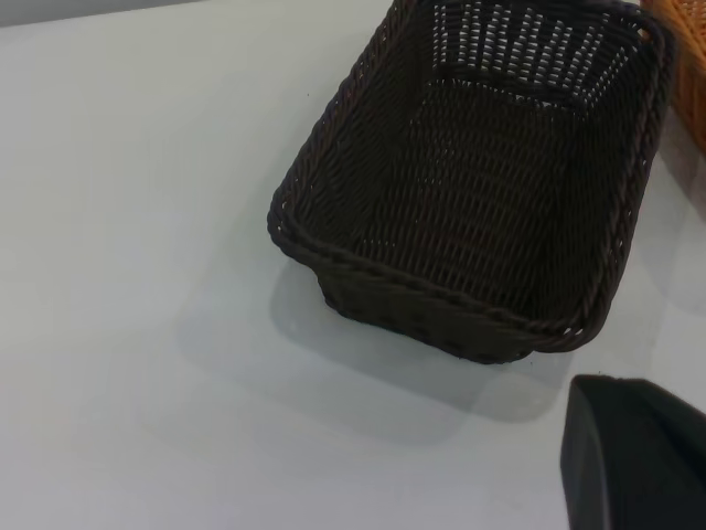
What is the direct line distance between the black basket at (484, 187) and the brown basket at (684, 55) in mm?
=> ~180 mm.
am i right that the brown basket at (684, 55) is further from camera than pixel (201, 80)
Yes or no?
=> No.
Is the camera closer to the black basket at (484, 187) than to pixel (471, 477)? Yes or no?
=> No.
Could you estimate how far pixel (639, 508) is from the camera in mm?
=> ~83 mm.
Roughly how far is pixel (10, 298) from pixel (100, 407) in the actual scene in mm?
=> ~117 mm.
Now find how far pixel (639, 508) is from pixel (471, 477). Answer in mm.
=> ~348 mm.
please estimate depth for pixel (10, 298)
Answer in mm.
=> ~488 mm.
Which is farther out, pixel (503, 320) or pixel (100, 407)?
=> Pixel (100, 407).
